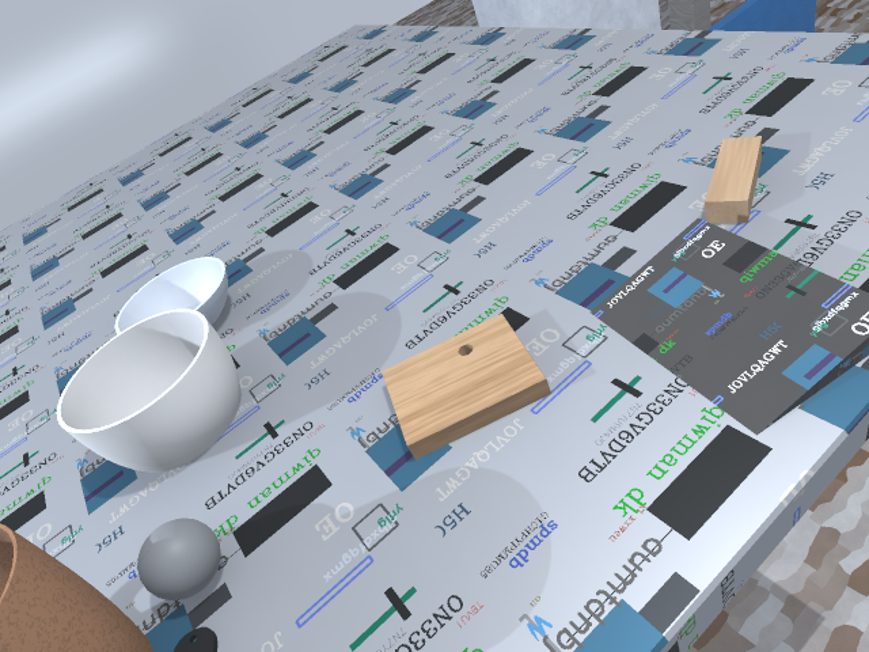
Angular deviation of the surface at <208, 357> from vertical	0°
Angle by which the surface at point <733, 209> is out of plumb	0°
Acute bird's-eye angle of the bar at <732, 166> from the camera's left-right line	63°
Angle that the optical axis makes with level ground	38°
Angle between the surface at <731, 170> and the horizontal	0°
